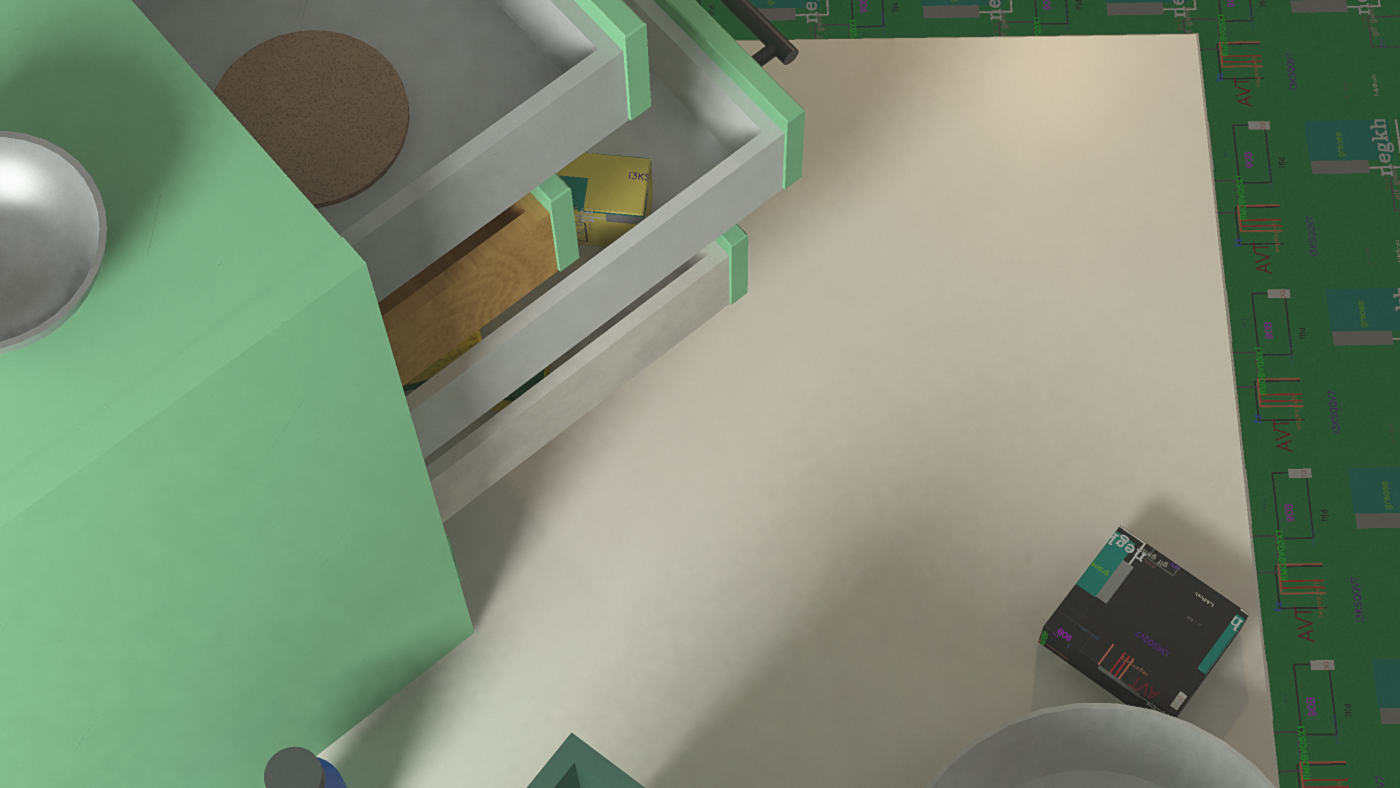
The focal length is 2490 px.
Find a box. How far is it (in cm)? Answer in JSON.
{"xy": [1142, 626], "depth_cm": 141.6}
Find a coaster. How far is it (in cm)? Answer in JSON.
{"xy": [320, 110], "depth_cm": 114.8}
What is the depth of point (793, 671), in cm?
143.9
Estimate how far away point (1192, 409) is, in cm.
150.3
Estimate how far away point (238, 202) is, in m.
1.034
